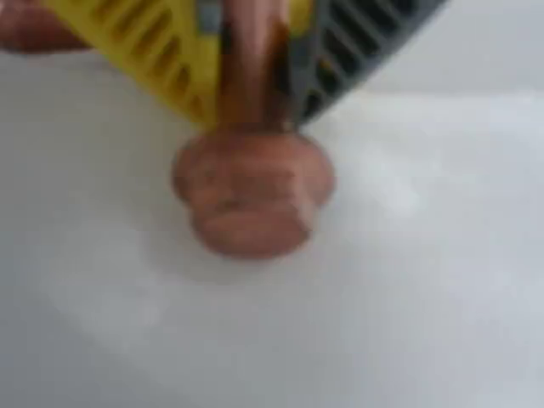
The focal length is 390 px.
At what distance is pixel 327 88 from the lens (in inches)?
3.28

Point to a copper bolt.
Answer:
(252,195)
